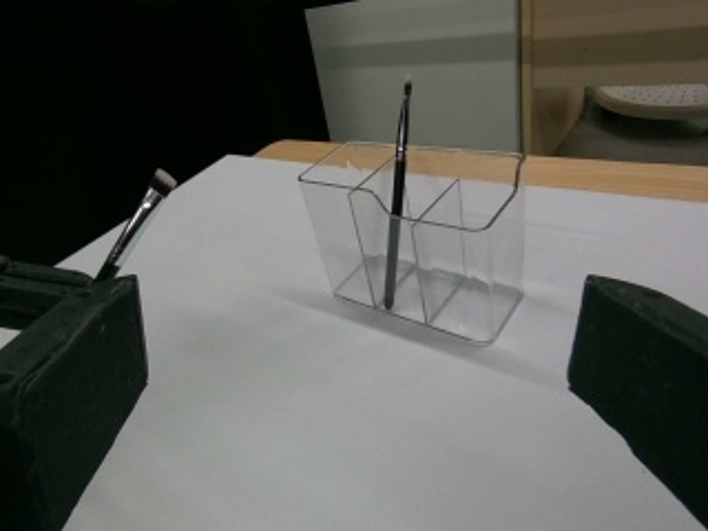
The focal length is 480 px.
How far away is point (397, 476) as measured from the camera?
0.245 meters

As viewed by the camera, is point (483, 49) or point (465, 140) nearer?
point (483, 49)

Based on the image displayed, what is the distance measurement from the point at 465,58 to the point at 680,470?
1555 mm

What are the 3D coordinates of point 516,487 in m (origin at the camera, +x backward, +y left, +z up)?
(-0.231, -0.075, -0.104)

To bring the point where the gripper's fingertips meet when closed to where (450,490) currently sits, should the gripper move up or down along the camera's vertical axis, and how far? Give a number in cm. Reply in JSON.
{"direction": "down", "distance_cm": 10.2}

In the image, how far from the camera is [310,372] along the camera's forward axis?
0.312 m

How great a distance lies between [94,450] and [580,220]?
0.388m

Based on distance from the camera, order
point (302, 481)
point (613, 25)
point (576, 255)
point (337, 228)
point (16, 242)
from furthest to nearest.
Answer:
point (613, 25)
point (16, 242)
point (576, 255)
point (337, 228)
point (302, 481)

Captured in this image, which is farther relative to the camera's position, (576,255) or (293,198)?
(293,198)

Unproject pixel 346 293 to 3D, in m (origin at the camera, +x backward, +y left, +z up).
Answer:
(-0.358, 0.007, -0.020)

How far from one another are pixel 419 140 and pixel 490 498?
62.33 inches

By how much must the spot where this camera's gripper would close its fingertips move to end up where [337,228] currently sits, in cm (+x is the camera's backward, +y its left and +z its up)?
(-20.6, 1.1, 3.1)

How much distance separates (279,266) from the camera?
41.8 centimetres

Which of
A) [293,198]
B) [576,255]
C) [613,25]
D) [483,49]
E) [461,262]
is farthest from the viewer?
[483,49]

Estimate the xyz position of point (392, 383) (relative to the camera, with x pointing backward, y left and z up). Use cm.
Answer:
(-29.4, -2.3, -7.1)

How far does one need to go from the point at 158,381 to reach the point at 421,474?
195 mm

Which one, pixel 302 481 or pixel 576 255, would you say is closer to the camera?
pixel 302 481

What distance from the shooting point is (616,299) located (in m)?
0.088

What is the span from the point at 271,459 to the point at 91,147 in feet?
4.302

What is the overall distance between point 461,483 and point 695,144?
5.835ft

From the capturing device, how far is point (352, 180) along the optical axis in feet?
1.148

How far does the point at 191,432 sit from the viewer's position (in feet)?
0.949

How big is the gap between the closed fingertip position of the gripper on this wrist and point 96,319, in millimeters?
57

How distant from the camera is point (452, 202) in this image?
1.016 feet

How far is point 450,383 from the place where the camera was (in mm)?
285

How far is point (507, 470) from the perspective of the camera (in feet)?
0.784

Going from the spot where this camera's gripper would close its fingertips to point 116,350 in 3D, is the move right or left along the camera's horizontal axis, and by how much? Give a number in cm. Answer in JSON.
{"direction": "left", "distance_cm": 3.9}
